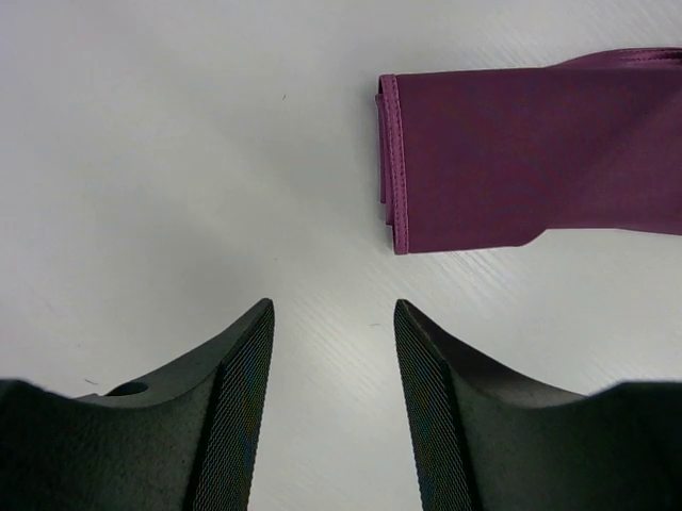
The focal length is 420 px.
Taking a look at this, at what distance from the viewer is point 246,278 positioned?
271mm

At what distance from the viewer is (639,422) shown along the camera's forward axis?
0.111 feet

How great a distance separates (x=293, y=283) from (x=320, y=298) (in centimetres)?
2.0

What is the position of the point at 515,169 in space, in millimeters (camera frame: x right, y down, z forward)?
(93, -48, 225)

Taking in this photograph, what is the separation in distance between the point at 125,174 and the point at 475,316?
0.24 m

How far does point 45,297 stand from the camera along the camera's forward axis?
0.921 feet

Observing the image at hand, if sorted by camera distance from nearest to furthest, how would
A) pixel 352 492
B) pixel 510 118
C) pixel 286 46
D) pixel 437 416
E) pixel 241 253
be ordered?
pixel 437 416
pixel 510 118
pixel 286 46
pixel 241 253
pixel 352 492

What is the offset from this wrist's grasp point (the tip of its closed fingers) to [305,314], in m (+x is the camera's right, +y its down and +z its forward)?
(-0.021, 0.019, 0.124)

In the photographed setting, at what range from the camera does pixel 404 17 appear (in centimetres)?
23.6

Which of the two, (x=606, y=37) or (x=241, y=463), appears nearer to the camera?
(x=241, y=463)

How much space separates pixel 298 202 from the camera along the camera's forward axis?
0.26m

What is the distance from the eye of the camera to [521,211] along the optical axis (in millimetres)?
232

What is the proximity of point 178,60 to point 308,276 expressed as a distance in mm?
152

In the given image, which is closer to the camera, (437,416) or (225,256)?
(437,416)

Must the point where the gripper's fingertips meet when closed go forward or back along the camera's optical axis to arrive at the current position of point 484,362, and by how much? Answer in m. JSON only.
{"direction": "back", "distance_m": 0.059}

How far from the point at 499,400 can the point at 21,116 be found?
12.53 inches

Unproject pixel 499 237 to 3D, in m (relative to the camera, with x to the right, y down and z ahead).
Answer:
(0.090, -0.011, 0.239)

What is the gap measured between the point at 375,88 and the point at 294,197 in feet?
0.26

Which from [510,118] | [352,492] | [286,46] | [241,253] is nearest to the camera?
[510,118]

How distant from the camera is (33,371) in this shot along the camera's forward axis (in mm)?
292

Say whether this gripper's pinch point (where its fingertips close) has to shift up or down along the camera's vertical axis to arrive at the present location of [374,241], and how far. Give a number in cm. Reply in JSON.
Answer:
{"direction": "up", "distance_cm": 2.9}

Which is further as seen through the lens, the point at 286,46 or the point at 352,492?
the point at 352,492

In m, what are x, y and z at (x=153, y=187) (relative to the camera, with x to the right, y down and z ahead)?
(-0.118, -0.044, 0.262)

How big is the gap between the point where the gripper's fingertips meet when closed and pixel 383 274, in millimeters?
121

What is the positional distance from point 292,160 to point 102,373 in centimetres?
19.9

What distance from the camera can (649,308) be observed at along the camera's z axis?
0.26 metres

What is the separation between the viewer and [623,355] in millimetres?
269
